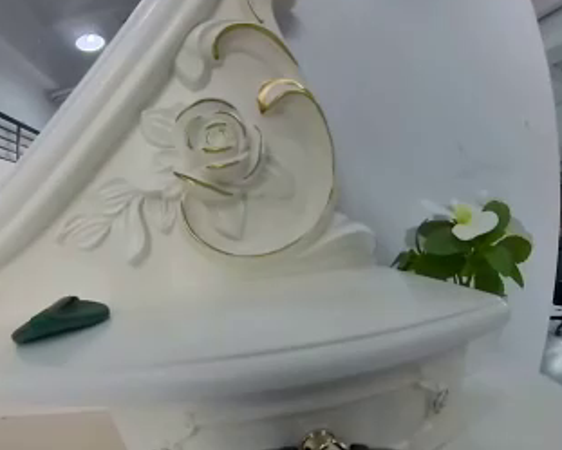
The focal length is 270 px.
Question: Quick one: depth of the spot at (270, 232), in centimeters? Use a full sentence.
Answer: The camera depth at the spot at (270, 232) is 20.1 centimeters.

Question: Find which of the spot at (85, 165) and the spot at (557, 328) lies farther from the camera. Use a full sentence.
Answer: As for the spot at (85, 165) and the spot at (557, 328), the farther away is the spot at (557, 328).

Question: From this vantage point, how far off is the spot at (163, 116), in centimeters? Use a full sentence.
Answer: The spot at (163, 116) sits 20.0 centimeters from the camera.

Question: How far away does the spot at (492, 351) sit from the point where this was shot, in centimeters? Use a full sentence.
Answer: From the look of it, the spot at (492, 351) is 26.1 centimeters from the camera.

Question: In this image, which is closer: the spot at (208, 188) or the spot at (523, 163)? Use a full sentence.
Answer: Between the spot at (523, 163) and the spot at (208, 188), the nearer to the camera turns out to be the spot at (208, 188).

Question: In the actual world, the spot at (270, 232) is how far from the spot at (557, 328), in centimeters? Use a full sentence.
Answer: Measured in 3D, the distance from the spot at (270, 232) to the spot at (557, 328) is 409.6 centimeters.

